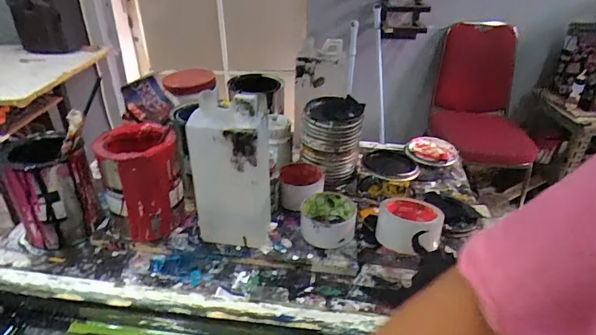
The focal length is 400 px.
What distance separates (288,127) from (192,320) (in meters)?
0.382

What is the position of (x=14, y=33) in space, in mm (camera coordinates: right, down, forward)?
(-1185, -559, 1682)

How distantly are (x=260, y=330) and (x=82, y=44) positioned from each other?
181.3cm

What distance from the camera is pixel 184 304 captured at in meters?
0.468

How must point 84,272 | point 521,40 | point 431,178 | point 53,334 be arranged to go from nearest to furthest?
point 53,334, point 84,272, point 431,178, point 521,40

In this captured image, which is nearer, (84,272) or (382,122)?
(84,272)

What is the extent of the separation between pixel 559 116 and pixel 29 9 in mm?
2325

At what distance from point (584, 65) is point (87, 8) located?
2226 mm

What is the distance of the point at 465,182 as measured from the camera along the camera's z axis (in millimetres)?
785

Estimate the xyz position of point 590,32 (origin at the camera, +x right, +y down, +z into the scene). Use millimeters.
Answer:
(1367, -632, 1879)

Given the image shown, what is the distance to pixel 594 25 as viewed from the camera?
1921 mm

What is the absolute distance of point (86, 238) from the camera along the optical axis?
61.6 centimetres

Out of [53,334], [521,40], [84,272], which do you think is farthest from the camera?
[521,40]

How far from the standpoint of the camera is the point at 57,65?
152.5 centimetres

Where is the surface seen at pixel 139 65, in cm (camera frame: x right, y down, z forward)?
(-83.8, -54.1, 212.6)

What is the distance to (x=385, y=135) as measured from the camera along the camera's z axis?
262.0 cm

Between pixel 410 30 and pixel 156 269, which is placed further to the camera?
pixel 410 30

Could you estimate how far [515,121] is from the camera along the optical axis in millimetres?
1915

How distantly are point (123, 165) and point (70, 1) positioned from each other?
1504 mm

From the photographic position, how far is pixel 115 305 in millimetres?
470

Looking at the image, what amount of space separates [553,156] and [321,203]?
1.806 metres

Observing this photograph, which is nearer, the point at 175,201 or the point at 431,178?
the point at 175,201

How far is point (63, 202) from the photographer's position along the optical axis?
0.576m
